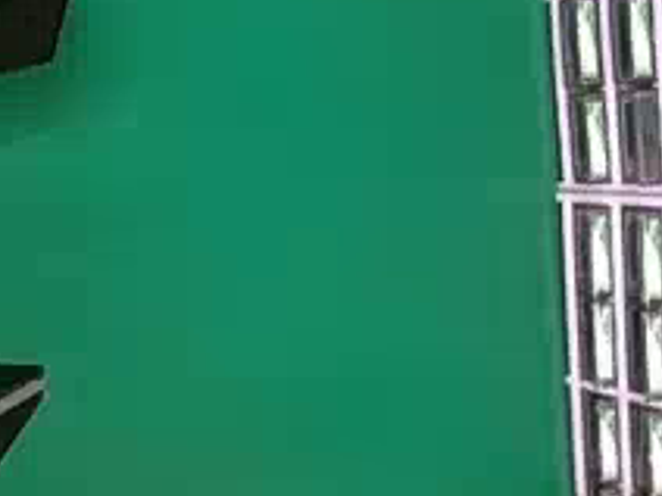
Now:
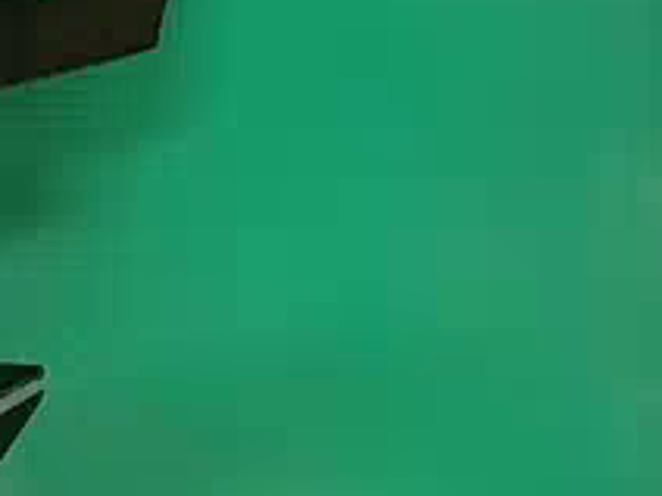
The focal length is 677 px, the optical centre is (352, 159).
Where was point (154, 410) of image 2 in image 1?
[57, 351]
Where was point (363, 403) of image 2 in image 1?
[238, 354]
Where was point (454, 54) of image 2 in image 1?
[319, 69]
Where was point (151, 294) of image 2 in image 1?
[56, 257]
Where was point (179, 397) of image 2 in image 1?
[79, 342]
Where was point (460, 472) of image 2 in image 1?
[325, 416]
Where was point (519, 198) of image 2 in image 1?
[378, 188]
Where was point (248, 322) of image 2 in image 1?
[138, 283]
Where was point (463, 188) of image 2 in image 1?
[327, 179]
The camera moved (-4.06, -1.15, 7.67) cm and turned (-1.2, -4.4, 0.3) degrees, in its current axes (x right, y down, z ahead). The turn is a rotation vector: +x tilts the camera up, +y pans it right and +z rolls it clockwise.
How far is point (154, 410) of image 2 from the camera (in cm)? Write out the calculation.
In image 1: (57, 351)
Lens distortion: small
With the camera's turn undone = (57, 351) rotated by (1.2, 4.4, -0.3) degrees = (119, 332)
Shift in y = 332 - 410 = -78 px
Pixels from centre = 332 - 159 = 173 px
Depth = (focal length * move down - pixels from centre * move ahead) / shift = (677 * (-1.15) - 173 * 7.67) / (-78) = (-778.55 - 1326.91) / (-78) = -2105.46 / (-78) = 27.0 cm
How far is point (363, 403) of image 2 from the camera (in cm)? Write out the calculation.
In image 1: (238, 354)
Lens distortion: small
With the camera's turn undone = (238, 354) rotated by (1.2, 4.4, -0.3) degrees = (292, 337)
Shift in x = 292 - 363 = -71 px
Pixels from centre = 292 - 352 = -60 px
Depth = (focal length * move right - pixels from centre * move ahead) / shift = (677 * (-4.06) - (-60) * 7.67) / (-71) = (-2748.62 - (-460.2)) / (-71) = -2288.42 / (-71) = 32.2 cm
